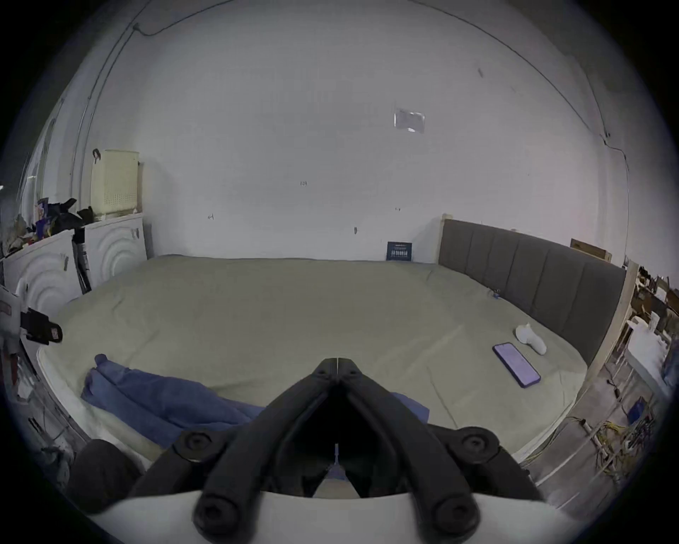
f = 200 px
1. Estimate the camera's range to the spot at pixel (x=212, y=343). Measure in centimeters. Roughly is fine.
41 cm
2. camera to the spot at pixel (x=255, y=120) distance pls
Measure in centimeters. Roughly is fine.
98 cm
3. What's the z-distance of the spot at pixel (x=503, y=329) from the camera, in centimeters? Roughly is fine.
49 cm
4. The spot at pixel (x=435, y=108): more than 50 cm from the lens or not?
yes
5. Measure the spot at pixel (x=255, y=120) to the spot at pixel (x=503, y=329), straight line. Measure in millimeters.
1643 mm
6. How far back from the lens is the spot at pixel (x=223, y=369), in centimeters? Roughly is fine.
34 cm
